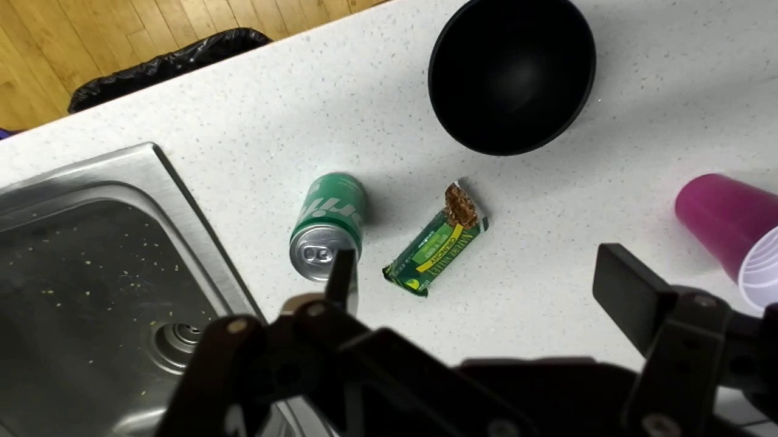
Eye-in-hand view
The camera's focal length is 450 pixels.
Q: Teleop here, how wide is the can so I can set the jaws? Reply in plain English.
A: Side to side, the width of the can is about 5.2 centimeters.
Q: what's the real distance the black bowl near x=512, y=62 to the can near x=328, y=228
Reply in plain English.
A: The distance separating the black bowl near x=512, y=62 and the can near x=328, y=228 is roughly 20.5 centimeters.
